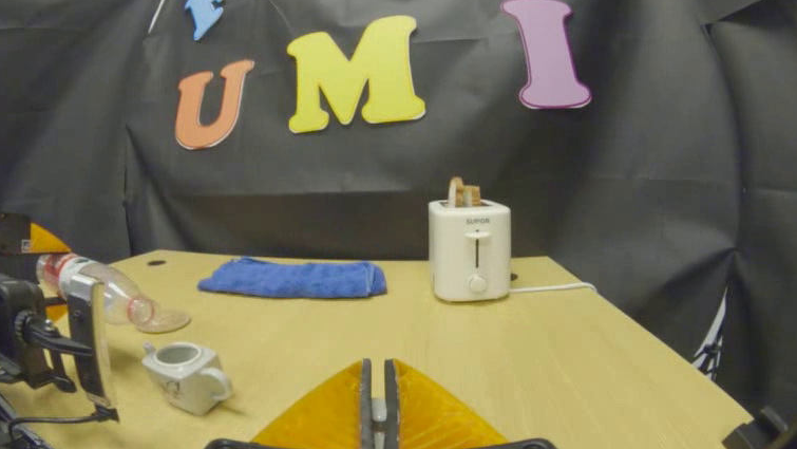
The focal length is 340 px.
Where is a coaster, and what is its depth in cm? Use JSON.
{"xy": [166, 319], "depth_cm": 41.5}
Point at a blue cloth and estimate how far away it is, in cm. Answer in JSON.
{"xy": [295, 279], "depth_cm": 60.4}
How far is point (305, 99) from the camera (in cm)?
82.1
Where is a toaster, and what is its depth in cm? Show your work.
Location: (470, 246)
Opposite edges: (429, 250), (510, 250)
Size in pixels = 510 - 429 = 81 px
Real size ≈ 12.8 cm
Depth = focal length * real size / size in pixels = 340 * 12.8 / 81 = 53.7 cm
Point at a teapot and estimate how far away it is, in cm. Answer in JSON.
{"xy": [187, 375], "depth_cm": 20.6}
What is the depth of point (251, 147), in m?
0.869
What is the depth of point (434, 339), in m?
0.389
